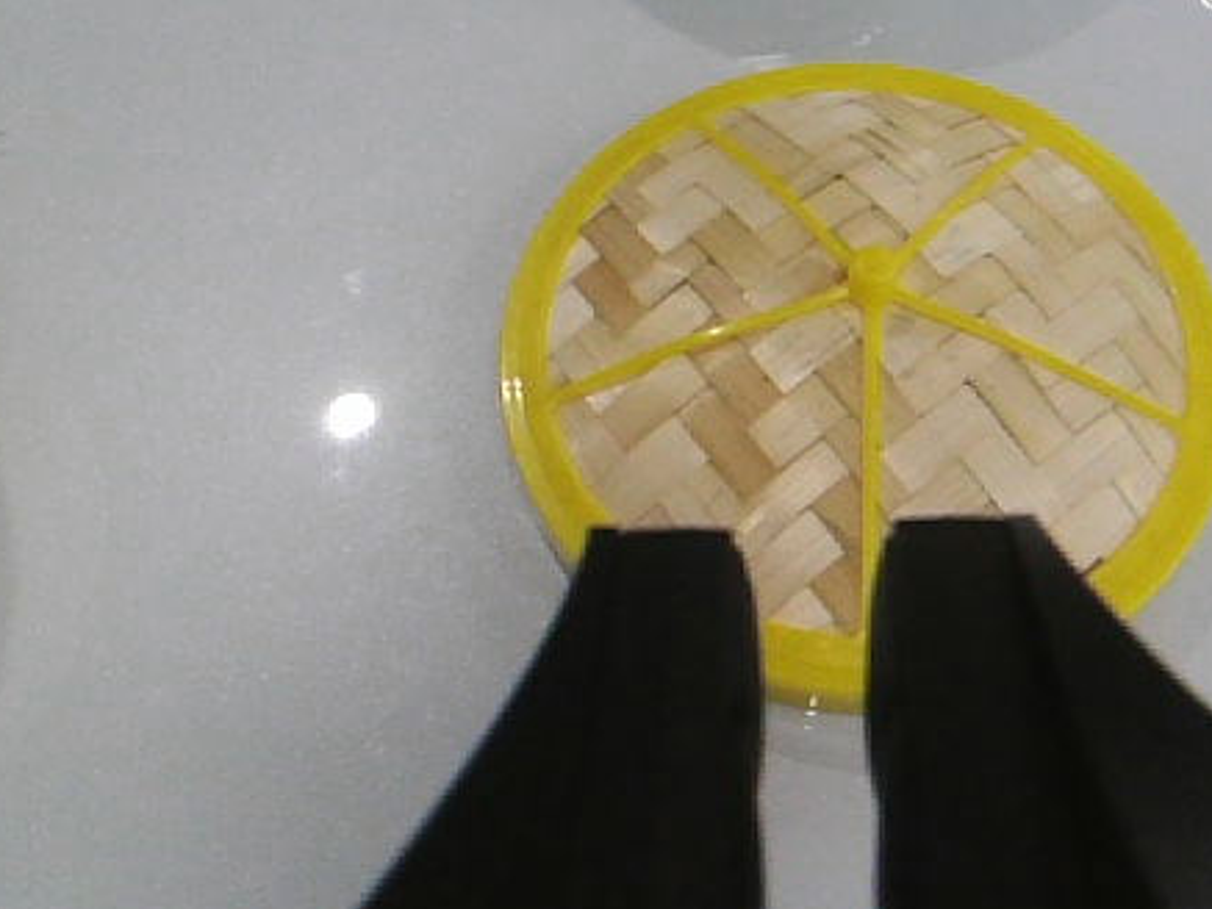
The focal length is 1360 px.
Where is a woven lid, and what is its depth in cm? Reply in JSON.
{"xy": [838, 300], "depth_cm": 39.5}
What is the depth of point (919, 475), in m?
0.371
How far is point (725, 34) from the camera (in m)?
0.510
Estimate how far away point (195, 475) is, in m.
0.398
